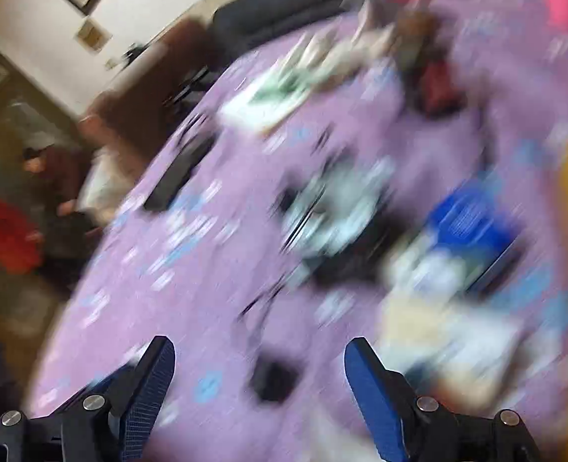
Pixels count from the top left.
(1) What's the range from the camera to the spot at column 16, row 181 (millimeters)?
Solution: 2183 mm
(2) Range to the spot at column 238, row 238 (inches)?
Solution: 11.2 in
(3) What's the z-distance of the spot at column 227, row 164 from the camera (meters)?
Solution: 0.377 m
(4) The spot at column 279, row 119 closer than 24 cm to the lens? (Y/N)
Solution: N
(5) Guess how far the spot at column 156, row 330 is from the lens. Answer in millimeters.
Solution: 270 mm
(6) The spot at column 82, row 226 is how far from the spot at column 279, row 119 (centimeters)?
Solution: 315.3 cm
